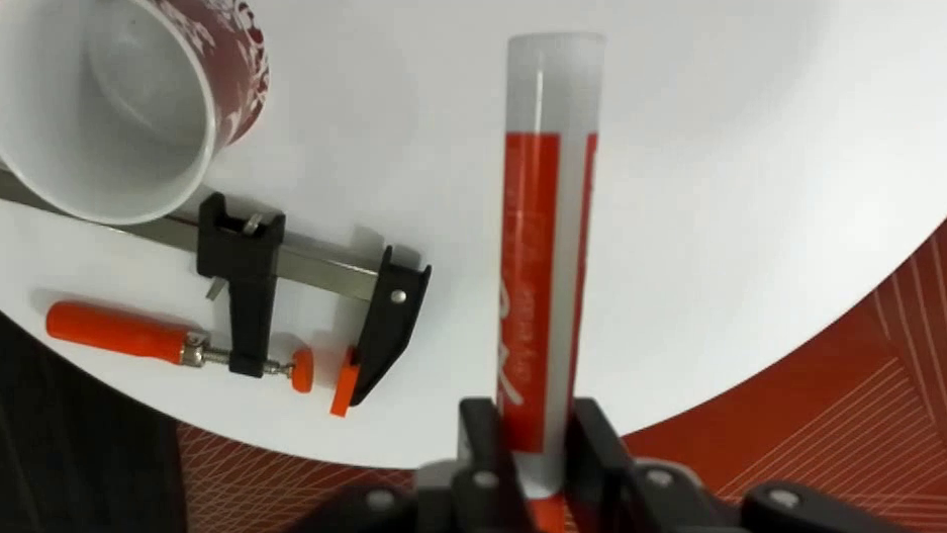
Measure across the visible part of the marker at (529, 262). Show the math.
Actual span ≈ 1.6 cm
Edges: (500, 261), (585, 266)
Apparent span = √((585 − 500)² + (266 − 261)²) = 85 px
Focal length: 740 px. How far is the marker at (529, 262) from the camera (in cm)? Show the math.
Distance from the camera = focal length × actual span / apparent span = 740 × 1.6 / 85 = 13.9 cm
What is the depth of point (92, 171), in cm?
32.3
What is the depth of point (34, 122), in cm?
30.8
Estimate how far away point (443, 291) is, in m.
0.412
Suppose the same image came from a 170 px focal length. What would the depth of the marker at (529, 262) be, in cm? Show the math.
Distance from the camera = focal length × actual span / apparent span = 170 × 1.6 / 85 = 3.2 cm
